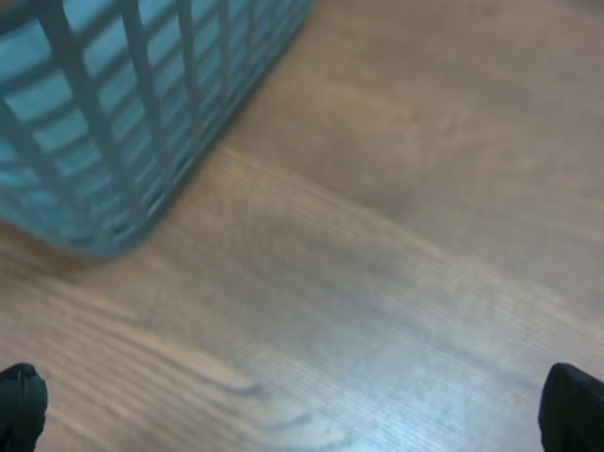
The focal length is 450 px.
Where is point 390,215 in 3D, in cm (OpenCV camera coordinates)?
(7.3, -0.8, 37.4)

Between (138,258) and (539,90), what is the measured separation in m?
0.415

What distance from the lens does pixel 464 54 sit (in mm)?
476

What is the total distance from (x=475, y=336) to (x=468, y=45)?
31.6 cm

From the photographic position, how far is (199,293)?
0.329 metres

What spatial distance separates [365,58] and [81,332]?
36.2 centimetres

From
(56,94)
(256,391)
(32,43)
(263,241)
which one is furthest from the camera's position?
(263,241)

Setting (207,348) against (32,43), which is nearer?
(32,43)

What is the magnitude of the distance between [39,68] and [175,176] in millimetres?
158

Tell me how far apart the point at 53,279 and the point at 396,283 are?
25.7 cm

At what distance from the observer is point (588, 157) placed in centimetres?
42.2

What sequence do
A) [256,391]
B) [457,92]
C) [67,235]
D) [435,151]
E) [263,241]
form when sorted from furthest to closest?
[457,92], [435,151], [263,241], [256,391], [67,235]

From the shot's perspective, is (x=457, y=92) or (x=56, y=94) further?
(x=457, y=92)

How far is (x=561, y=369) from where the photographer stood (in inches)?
3.56

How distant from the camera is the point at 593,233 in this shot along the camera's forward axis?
38.2 cm

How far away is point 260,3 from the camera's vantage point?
0.989ft

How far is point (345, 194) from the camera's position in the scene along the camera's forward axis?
0.380 meters

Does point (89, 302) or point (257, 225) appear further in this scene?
point (257, 225)

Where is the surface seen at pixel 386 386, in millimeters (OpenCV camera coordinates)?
(58, 110, 309)

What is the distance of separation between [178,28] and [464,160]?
0.281 meters

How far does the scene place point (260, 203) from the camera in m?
0.370

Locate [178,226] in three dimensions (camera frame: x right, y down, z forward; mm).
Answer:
(-98, 1, 353)

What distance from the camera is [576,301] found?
0.351 m
